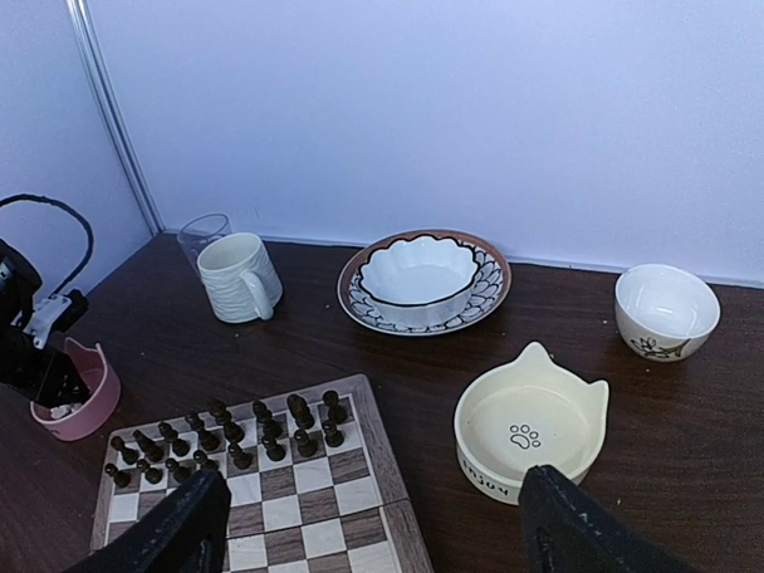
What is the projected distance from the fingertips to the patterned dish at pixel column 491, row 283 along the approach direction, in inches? 14.4 inches
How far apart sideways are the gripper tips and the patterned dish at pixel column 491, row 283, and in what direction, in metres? right 0.138 metres
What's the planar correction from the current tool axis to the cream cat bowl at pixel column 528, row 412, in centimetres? right 14.2 centimetres, down 17.3 centimetres
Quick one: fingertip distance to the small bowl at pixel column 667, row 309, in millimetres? 441 millimetres
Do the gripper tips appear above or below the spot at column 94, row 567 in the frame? above
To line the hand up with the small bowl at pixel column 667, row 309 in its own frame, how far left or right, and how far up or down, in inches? right 12.9 inches, down 4.4 inches
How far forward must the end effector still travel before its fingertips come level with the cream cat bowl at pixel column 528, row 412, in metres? 0.207 metres
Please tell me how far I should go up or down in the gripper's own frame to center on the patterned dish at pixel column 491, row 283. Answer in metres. down 0.119 metres
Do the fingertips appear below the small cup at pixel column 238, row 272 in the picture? yes
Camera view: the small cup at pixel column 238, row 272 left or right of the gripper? left
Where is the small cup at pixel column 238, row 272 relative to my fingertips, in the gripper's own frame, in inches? left 6.4 inches, down 4.7 inches, forward 15.6 inches
